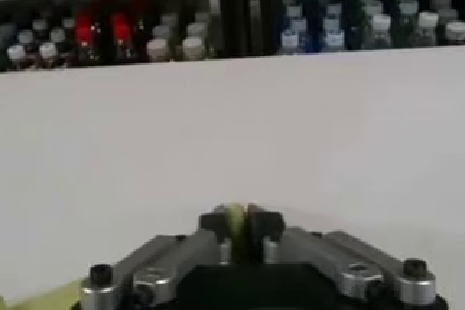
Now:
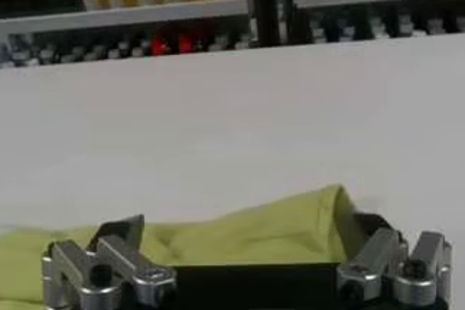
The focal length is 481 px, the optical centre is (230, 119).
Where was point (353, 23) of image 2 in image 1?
out of view
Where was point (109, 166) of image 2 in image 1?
out of view
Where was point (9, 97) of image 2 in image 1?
out of view
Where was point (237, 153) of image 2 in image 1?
out of view
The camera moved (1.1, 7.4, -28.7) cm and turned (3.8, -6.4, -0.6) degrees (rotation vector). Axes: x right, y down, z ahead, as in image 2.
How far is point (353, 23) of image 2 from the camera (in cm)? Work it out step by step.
Same point in image 1: out of view, so can't triangulate
Estimated depth ~ 126.8 cm
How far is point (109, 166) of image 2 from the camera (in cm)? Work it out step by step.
Same point in image 1: out of view, so can't triangulate
Estimated depth ~ 45.9 cm
